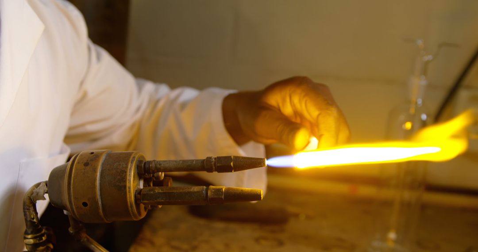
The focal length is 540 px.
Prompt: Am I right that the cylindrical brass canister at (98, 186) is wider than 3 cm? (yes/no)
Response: yes

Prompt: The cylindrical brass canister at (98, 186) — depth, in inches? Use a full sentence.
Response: The range from the camera to the cylindrical brass canister at (98, 186) is 19.5 in.

